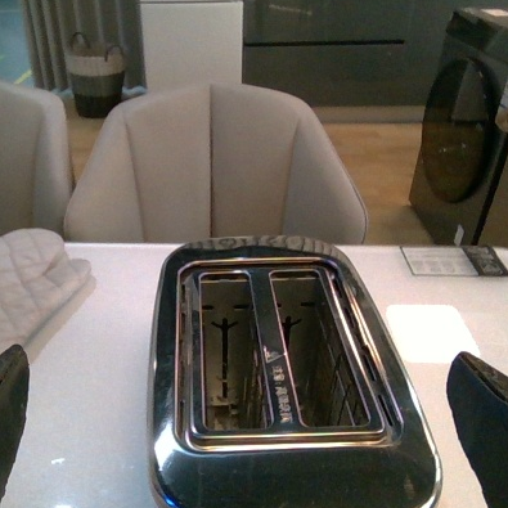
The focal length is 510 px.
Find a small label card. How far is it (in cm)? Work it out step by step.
Location: (471, 260)
Endpoints: (407, 261), (499, 261)
Size in pixels = 499 - 407 = 92 px
Real size ≈ 13.4 cm
Depth = focal length × real size / size in pixels = 510 × 13.4 / 92 = 74.3 cm
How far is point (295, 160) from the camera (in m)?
0.898
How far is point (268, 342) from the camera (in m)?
0.338
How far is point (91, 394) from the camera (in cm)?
55.0
